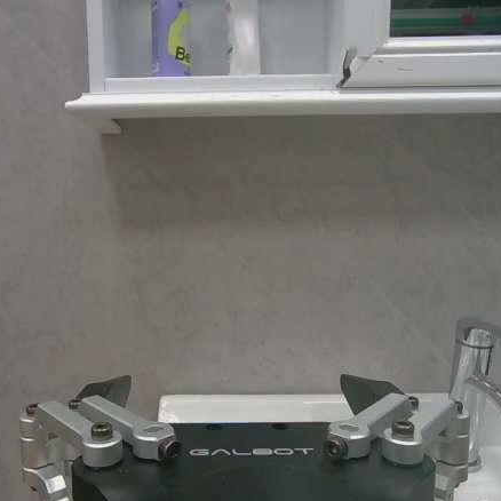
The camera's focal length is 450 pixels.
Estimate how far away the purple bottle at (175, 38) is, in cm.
50.0
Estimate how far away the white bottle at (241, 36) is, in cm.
57.0
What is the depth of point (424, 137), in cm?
59.1
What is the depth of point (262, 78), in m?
0.492
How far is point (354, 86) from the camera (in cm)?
48.2
